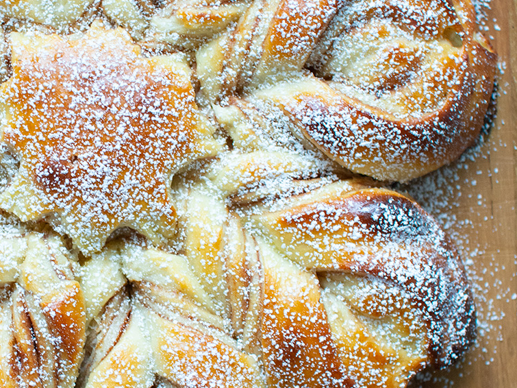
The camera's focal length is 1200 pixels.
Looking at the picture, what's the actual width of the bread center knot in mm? 78 mm.
